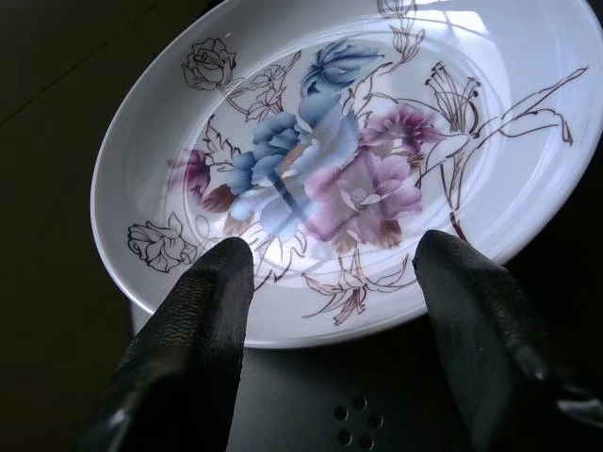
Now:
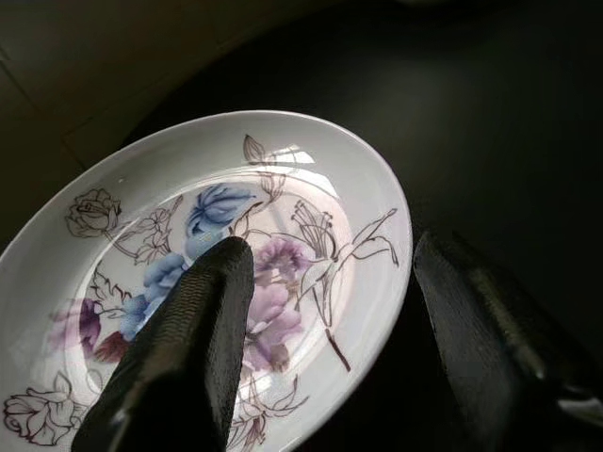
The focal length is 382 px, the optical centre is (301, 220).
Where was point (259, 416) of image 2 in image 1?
[360, 288]
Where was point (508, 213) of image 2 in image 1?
out of view
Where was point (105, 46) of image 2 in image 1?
out of view
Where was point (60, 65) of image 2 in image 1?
out of view
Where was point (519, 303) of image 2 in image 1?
on the gripper
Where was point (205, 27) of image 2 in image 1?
out of view
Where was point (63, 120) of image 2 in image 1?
out of view
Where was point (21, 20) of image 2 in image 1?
out of view
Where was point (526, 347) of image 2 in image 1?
on the gripper
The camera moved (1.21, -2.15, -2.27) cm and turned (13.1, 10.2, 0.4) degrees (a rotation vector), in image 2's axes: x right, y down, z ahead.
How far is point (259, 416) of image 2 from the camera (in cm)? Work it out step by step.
Same point in image 1: (360, 288)
Lens distortion: small
Corrected for the turn = (360, 288) rotated by (-13.1, -10.2, -0.4) degrees = (294, 382)
Disparity in x = 294 - 259 = 35 px
Pixels from centre = 294 - 301 = -7 px
Depth = (focal length · move right - pixels from centre · move ahead) / disparity = (382 · 1.21 - (-7) · (-2.27)) / 35 = (462.22 - 15.89) / 35 = 446.33 / 35 = 12.8 cm
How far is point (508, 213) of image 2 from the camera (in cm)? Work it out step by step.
Same point in image 1: out of view, so can't triangulate
Depth ≈ 18.7 cm
